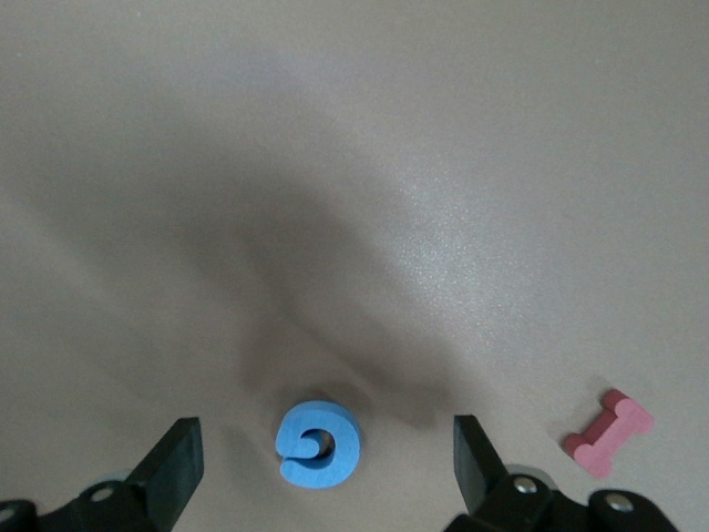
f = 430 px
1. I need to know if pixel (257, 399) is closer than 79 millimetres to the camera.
No
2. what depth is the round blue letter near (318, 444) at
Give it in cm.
About 15.8 centimetres.
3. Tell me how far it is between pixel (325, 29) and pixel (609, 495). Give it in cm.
Just about 16.0 centimetres.
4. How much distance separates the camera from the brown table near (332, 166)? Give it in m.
It's about 0.153 metres away.
